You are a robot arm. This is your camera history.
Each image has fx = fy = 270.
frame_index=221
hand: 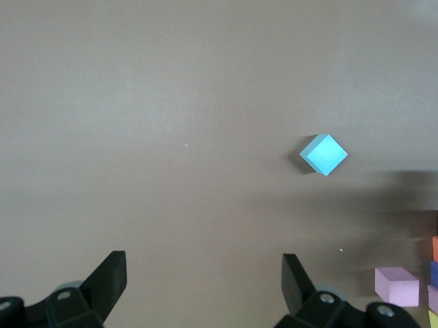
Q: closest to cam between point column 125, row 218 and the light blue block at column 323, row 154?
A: light blue block at column 323, row 154
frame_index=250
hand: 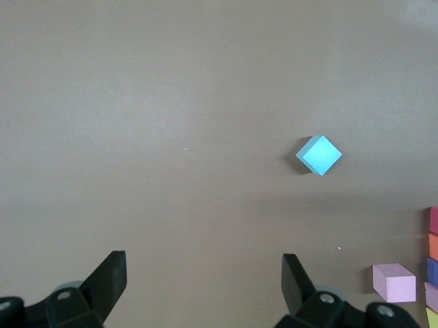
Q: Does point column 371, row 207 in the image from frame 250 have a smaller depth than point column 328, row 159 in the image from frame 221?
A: no
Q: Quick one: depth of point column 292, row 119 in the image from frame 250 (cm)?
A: 60.1
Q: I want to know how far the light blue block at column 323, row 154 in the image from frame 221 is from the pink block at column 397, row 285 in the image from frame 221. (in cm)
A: 33.2
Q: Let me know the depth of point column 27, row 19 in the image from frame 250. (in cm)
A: 58.3
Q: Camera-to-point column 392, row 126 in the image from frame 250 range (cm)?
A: 60.0
